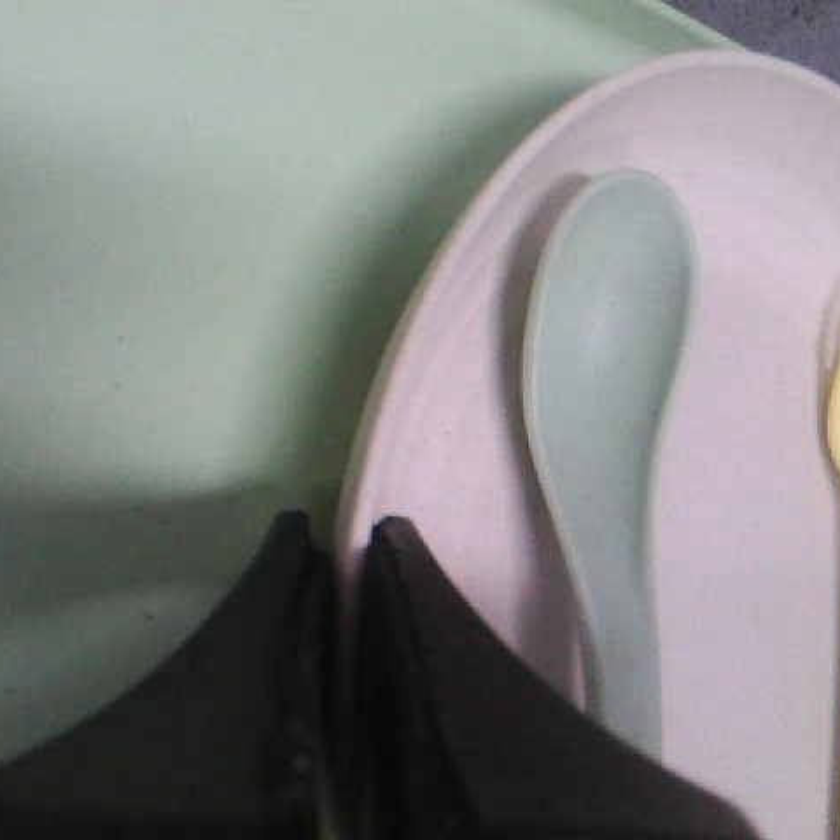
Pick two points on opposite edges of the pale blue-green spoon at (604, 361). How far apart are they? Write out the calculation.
Real span ≈ 8.9 cm
Edge pixels: (584, 642), (619, 171)
Apparent span = sqrt((619 - 584)^2 + (642 - 171)^2) = 472 px
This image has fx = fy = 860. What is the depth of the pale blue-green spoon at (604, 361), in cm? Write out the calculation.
Distance = focal length * real span / apparent span = 860 * 8.9 / 472 = 16.2 cm
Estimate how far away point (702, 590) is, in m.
0.184
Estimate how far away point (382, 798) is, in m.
0.095
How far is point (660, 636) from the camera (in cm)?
17.6
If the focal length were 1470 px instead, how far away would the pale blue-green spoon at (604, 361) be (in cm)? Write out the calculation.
Distance = focal length * real span / apparent span = 1470 * 8.9 / 472 = 27.7 cm
